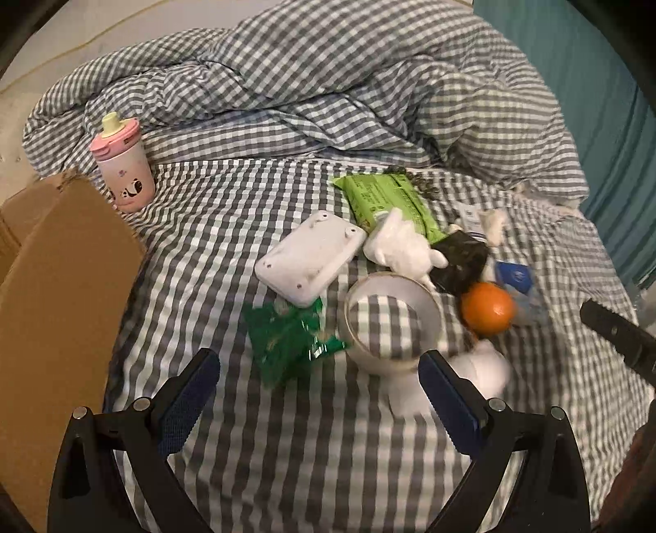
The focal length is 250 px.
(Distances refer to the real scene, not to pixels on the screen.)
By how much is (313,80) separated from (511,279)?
369mm

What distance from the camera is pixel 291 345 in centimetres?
17.8

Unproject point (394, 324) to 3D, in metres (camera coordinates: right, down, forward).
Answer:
(0.066, 0.038, 0.213)

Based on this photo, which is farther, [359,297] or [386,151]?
[386,151]

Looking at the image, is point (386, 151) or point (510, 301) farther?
point (386, 151)

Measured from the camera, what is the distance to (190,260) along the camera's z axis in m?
0.242

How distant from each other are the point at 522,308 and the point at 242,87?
45.8 cm

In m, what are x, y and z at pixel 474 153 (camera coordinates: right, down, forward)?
(0.241, -0.198, 0.301)

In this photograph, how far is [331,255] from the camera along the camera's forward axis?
0.233 metres

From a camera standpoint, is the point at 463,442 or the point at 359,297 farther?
the point at 359,297

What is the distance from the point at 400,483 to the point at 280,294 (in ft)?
0.608

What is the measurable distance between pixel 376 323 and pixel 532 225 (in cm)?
35.3

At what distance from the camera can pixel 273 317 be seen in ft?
0.701

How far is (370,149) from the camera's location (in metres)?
0.357

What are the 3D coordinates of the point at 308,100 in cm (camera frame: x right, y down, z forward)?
(-1.7, -28.3, 32.4)

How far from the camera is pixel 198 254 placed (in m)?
0.251

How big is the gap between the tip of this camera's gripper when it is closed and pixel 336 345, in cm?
5.0

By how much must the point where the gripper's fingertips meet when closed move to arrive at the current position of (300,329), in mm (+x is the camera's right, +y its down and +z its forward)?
(-14, 1, 54)

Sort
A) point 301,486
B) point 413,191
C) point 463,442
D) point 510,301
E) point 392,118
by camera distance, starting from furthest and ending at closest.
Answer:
point 392,118 → point 413,191 → point 510,301 → point 301,486 → point 463,442

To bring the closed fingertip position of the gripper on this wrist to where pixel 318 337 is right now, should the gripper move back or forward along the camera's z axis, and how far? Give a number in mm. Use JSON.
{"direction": "forward", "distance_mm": 52}

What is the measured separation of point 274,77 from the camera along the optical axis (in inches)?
10.50

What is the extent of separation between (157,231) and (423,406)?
33.2cm

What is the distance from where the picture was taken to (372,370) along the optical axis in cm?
18.5

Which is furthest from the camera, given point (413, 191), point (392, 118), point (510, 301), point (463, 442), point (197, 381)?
point (392, 118)

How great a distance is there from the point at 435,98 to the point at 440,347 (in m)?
0.333

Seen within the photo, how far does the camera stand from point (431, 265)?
208mm

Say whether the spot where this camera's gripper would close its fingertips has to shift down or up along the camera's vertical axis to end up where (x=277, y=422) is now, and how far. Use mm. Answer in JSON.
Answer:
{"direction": "down", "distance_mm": 69}
